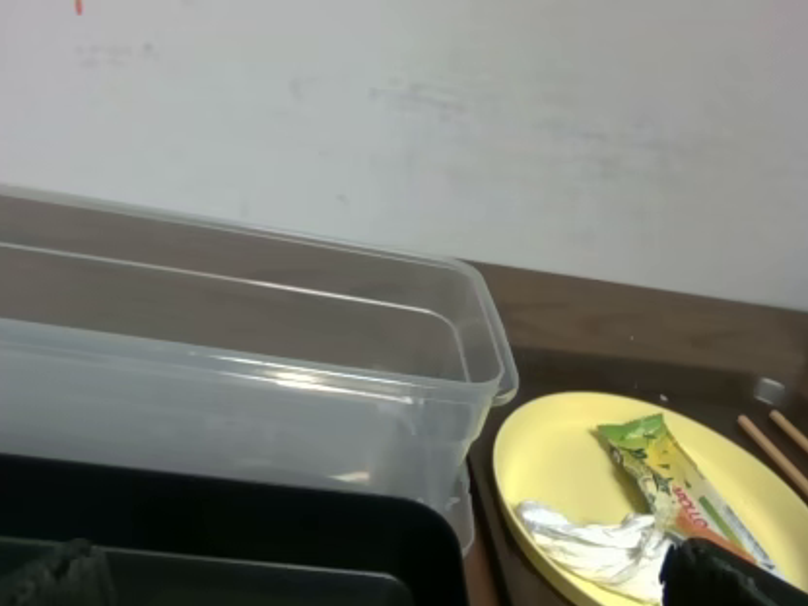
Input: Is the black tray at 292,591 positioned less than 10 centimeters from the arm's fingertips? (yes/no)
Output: no
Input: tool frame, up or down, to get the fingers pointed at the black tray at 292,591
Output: down
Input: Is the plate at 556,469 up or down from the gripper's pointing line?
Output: down
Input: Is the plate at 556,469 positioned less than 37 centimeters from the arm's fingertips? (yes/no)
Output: yes
